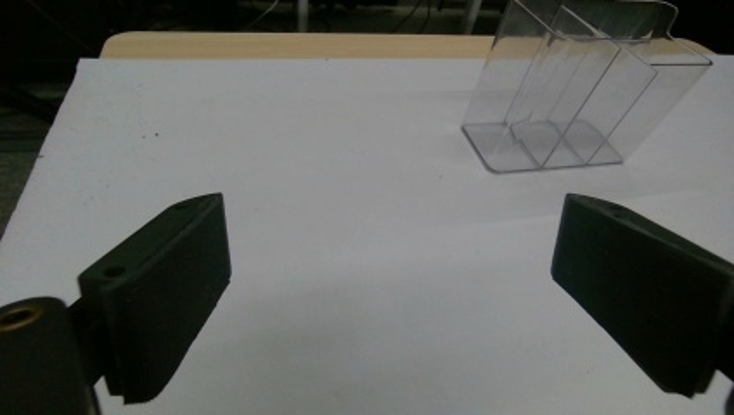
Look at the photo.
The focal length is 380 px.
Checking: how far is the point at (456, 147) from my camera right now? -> The depth is 291 mm.
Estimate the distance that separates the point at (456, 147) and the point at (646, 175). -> About 159 mm, straight-line.
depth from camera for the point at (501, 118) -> It's 305 mm away.
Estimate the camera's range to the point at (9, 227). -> It's roughly 194 mm from the lens.
